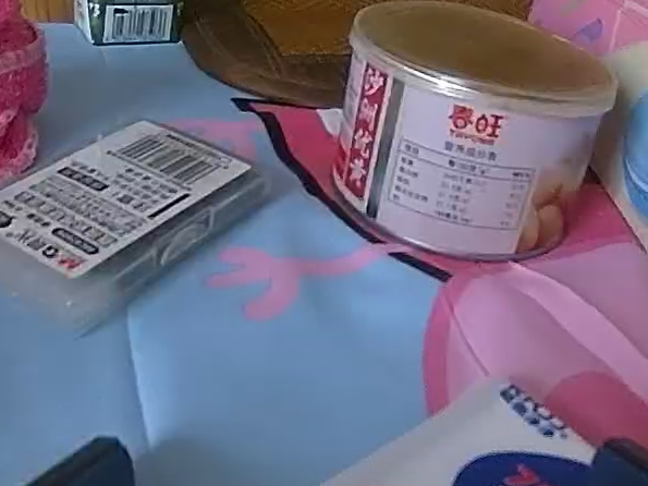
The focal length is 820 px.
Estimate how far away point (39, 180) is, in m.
0.22
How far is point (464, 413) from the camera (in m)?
0.17
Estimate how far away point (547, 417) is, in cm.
17.2
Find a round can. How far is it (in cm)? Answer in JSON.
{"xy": [469, 119], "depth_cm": 22.0}
